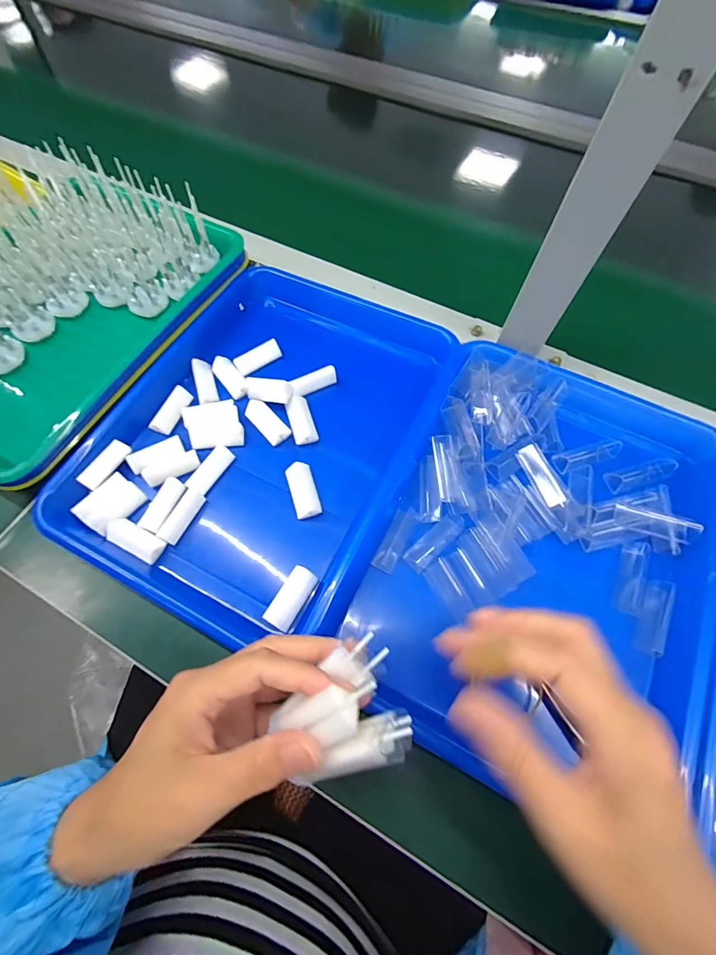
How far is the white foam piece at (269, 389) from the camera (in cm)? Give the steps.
Edges: (245, 387), (293, 393)
Real size ≈ 4.5 cm
Size in pixels = √((293 - 245)² + (393 - 387)²) = 48 px
Focal length ≈ 400 px
Distance = focal length × real size / size in pixels = 400 × 4.5 / 48 = 37.5 cm
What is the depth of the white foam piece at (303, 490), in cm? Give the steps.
Edges: (295, 461), (310, 518)
Real size ≈ 5.0 cm
Size in pixels = √((310 - 295)² + (518 - 461)²) = 59 px
Distance = focal length × real size / size in pixels = 400 × 5.0 / 59 = 33.9 cm
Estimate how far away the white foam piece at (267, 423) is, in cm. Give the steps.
Edges: (247, 401), (284, 441)
Real size ≈ 5.0 cm
Size in pixels = √((284 - 247)² + (441 - 401)²) = 54 px
Distance = focal length × real size / size in pixels = 400 × 5.0 / 54 = 37.0 cm
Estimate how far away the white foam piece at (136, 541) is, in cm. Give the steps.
Edges: (107, 524), (160, 555)
Real size ≈ 4.9 cm
Size in pixels = √((160 - 107)² + (555 - 524)²) = 61 px
Distance = focal length × real size / size in pixels = 400 × 4.9 / 61 = 32.1 cm
